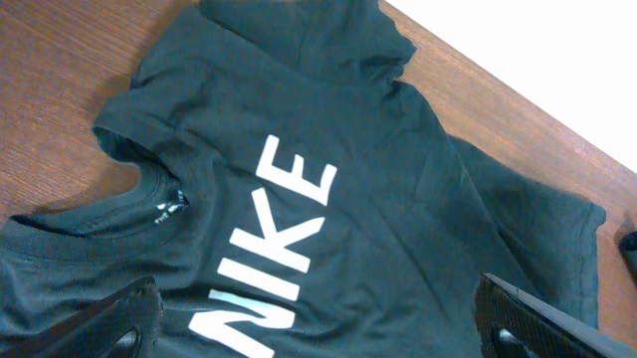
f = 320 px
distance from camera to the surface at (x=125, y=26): 30.6 centimeters
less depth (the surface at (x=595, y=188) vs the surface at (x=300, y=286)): the surface at (x=300, y=286)
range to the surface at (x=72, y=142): 27.7 centimeters
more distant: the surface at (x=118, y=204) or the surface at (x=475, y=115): the surface at (x=475, y=115)
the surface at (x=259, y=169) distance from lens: 33.3 centimeters
